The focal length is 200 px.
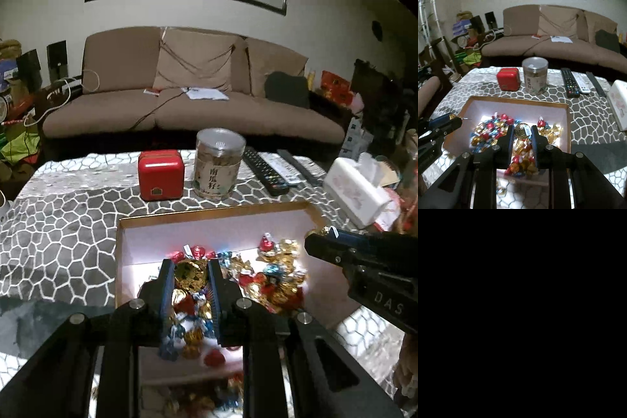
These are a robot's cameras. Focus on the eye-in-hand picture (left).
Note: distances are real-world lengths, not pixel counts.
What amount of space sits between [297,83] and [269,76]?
23.6 centimetres

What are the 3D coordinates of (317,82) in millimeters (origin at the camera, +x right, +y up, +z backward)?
(1048, 1186, -1394)

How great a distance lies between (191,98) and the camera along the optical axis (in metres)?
0.84

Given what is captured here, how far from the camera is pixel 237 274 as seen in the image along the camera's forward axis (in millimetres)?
230

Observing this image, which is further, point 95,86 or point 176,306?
point 95,86

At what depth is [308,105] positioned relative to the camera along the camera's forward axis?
122.1 centimetres

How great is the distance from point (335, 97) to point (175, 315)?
2016 mm

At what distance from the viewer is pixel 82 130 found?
71.8cm

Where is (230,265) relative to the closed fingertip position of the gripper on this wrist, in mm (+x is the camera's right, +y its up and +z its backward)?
(39, -30, -110)

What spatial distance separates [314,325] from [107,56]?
4.837ft

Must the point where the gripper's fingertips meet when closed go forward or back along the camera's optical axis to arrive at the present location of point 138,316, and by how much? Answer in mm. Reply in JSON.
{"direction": "back", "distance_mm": 61}

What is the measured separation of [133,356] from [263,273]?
0.21 m

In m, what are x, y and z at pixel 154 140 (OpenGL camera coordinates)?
(-0.242, 0.312, -0.846)

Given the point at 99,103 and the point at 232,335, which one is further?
the point at 99,103

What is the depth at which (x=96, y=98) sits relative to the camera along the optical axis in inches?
34.70

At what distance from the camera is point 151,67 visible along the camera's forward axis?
977 millimetres

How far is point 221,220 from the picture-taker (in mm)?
222

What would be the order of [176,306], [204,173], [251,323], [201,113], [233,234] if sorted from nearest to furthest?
1. [251,323]
2. [176,306]
3. [233,234]
4. [204,173]
5. [201,113]

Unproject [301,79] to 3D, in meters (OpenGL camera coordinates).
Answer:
(0.698, 0.941, -1.119)

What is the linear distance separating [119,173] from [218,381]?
392 millimetres

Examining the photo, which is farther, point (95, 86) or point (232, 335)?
point (95, 86)

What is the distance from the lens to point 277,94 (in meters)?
1.15

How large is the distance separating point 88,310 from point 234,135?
33.8 cm

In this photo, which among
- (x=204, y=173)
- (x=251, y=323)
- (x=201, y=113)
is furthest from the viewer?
(x=201, y=113)

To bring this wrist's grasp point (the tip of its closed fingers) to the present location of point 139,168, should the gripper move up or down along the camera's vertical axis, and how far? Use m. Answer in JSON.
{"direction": "up", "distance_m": 0.103}

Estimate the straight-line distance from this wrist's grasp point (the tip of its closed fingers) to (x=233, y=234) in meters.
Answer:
0.12

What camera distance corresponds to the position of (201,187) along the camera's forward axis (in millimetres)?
337
